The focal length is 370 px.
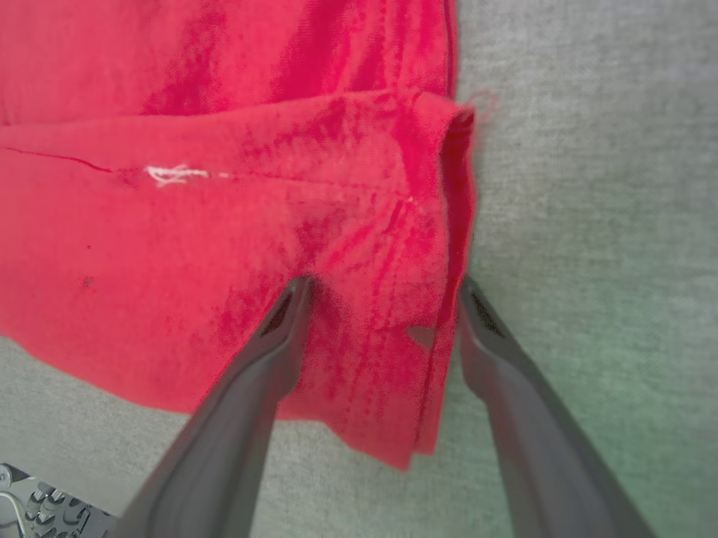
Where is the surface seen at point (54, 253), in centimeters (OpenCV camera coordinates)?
(-11.9, -0.6, 14.4)

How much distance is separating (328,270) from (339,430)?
0.161 feet

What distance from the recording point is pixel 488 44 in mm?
83

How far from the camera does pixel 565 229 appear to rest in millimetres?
83

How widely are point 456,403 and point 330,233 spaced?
0.192 ft

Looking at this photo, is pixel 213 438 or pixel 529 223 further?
pixel 529 223

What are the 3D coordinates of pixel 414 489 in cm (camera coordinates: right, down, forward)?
(1.7, 6.6, 10.8)

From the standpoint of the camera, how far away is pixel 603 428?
0.09m

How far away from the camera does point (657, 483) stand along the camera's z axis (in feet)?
0.28

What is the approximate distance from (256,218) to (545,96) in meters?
0.08

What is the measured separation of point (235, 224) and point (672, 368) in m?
0.12

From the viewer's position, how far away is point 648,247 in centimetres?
7.8

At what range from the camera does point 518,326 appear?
0.09 m

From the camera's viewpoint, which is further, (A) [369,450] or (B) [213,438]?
(A) [369,450]

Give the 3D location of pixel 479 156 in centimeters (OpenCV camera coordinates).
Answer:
(2.9, -2.7, 8.6)

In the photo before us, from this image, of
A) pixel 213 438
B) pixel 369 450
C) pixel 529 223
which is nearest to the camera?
pixel 213 438

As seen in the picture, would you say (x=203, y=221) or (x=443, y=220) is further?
(x=203, y=221)

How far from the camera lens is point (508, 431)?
67 millimetres

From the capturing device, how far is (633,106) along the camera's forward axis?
2.94 inches

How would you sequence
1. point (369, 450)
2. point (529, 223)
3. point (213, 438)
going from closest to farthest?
point (213, 438)
point (529, 223)
point (369, 450)

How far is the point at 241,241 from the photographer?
11.3cm

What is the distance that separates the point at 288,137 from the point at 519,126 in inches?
2.36

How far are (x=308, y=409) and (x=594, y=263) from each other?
9.0cm
